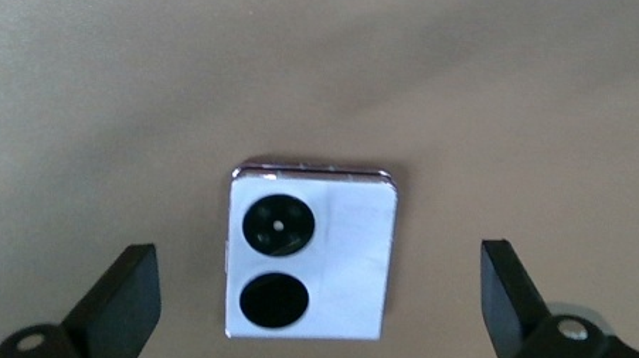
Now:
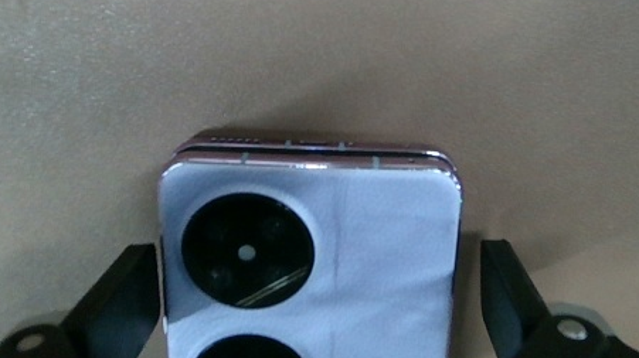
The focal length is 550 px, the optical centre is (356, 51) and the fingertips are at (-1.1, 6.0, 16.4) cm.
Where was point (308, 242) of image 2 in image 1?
[312, 220]
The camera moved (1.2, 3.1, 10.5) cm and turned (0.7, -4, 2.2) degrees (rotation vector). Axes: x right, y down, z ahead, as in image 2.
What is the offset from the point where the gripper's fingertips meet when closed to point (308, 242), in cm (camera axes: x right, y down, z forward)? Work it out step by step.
In image 1: (312, 220)
Lens distortion: small
With the camera's turn undone = (312, 220) rotated by (-0.7, 4, -2.2) degrees = (357, 228)
Parallax in x = 357 - 308 = 49 px
Pixels from centre = 357 - 356 = 1 px
Depth = (focal length * move right - pixels from centre * move ahead) / parallax = (550 * 1.2 - 1 * 10.5) / 49 = (660 - 10.5) / 49 = 649.5 / 49 = 13.3 cm
Right of the camera = (x - centre x) * depth / focal length = (308 - 356) * 13.3 / 550 = -1.2 cm
Down from the camera = (y - centre y) * depth / focal length = (242 - 51) * 13.3 / 550 = 4.6 cm
From the fingertips = (right, down, depth) - fingertips = (-1.2, 4.6, 13.3) - (-1.1, 6.0, 16.4) = (-0.1, -1.4, -3.1) cm
Between the fingers? maybe
